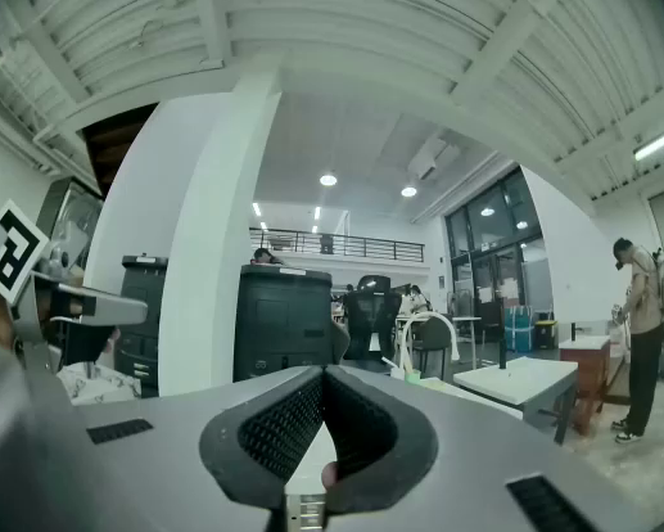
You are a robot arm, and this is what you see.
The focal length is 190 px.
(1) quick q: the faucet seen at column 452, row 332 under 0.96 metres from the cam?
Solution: Yes.
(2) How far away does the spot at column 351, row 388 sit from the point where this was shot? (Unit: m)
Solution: About 0.08 metres.
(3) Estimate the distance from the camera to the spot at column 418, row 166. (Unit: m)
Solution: About 5.11 metres.
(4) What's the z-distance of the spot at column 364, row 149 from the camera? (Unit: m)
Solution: About 5.10 metres.
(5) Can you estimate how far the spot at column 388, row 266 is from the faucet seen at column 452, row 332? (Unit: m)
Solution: About 6.28 metres.
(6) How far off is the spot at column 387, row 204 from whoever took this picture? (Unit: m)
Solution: About 7.00 metres.
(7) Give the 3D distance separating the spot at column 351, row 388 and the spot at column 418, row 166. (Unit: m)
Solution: About 6.36 metres.
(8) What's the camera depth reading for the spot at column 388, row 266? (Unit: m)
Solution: About 6.72 metres.
